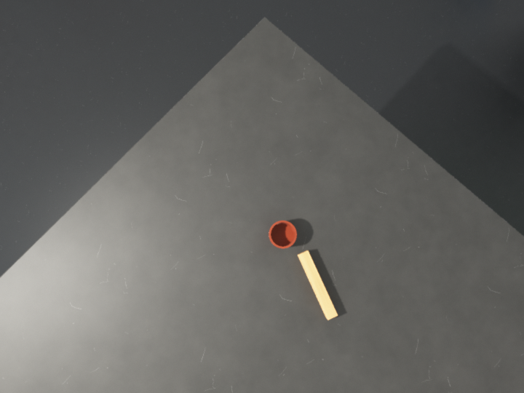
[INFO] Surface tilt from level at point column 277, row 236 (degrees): 0
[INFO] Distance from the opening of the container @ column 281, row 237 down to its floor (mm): 21
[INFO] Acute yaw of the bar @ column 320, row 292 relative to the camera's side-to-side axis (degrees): 66
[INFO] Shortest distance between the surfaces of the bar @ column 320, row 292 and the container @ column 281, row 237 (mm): 17
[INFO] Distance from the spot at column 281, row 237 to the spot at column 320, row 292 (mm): 94
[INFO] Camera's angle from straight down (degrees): 8
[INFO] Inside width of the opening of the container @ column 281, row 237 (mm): 34
